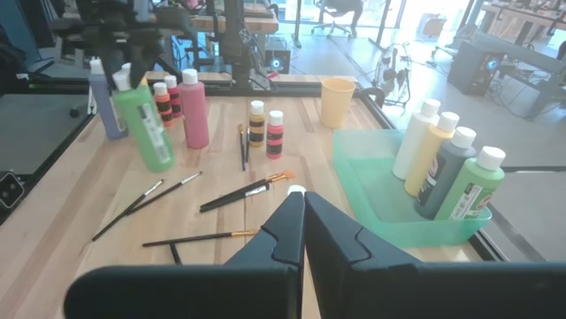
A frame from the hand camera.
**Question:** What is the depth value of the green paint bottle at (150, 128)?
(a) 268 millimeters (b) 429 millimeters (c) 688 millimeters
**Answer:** b

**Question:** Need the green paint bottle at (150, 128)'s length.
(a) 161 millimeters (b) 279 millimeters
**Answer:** a

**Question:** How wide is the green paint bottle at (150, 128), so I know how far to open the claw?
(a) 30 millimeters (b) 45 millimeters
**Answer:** b

